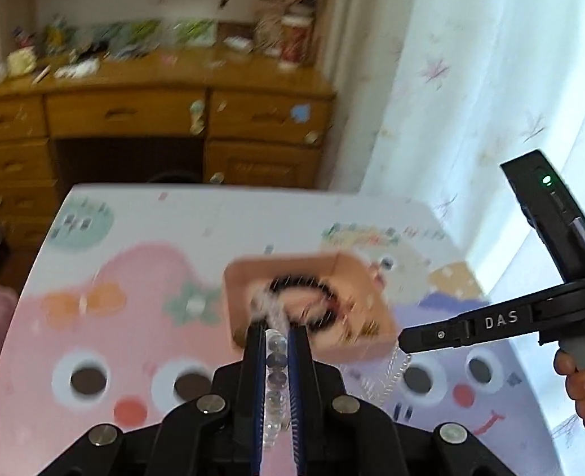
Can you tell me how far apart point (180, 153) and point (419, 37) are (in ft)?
2.76

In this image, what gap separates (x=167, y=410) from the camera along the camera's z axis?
28.8cm

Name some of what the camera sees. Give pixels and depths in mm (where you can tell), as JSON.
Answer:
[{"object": "white curtain", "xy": [526, 36], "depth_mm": 351}, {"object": "wooden desk", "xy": [148, 109], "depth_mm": 851}, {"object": "peach jewelry box", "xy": [351, 273], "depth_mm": 440}, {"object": "clear bead bracelet", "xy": [274, 375]}]

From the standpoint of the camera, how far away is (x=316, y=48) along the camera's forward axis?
1.09 metres

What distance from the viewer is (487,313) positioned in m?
0.16

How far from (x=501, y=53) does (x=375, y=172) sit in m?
0.36

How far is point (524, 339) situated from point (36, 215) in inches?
55.06

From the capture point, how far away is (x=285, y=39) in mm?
974

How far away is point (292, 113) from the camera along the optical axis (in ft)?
3.04

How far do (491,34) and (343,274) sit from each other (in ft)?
1.59

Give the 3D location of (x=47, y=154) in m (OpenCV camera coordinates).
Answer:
(-0.757, -0.270, 0.860)

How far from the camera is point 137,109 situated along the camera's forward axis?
842 millimetres

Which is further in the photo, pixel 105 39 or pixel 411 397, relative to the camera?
pixel 105 39

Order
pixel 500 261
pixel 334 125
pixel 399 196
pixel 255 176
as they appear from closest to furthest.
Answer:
pixel 500 261
pixel 399 196
pixel 334 125
pixel 255 176

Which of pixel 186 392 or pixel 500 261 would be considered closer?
pixel 186 392

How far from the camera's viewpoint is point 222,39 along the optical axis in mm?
1207

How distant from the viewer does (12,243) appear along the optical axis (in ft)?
3.44

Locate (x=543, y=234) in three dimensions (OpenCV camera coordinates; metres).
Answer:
(0.137, -0.003, 0.153)
